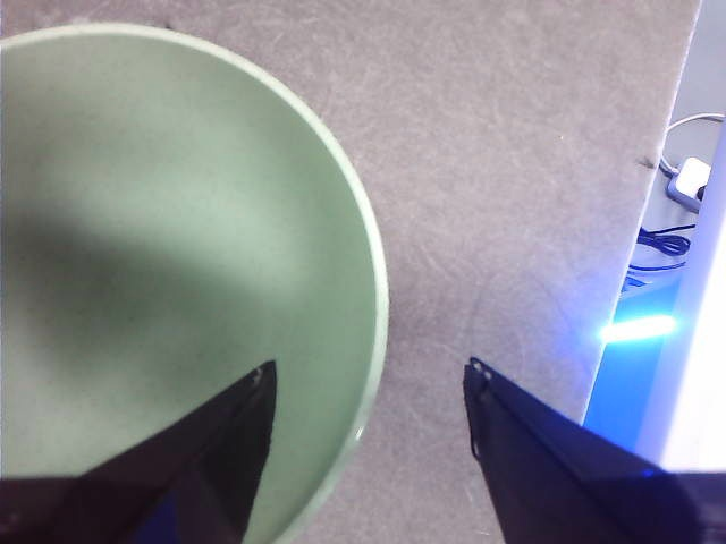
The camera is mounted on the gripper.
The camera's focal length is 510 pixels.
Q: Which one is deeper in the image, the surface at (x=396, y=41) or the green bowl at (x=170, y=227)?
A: The surface at (x=396, y=41)
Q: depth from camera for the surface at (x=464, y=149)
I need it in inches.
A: 10.8 inches
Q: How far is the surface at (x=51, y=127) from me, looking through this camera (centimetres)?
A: 17.2 centimetres
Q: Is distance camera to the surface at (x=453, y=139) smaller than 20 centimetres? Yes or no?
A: No
